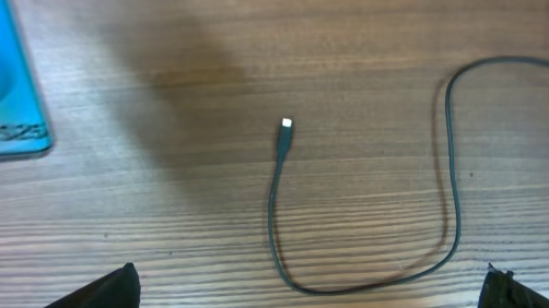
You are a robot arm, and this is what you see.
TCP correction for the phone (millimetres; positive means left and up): (158, 11)
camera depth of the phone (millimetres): 181
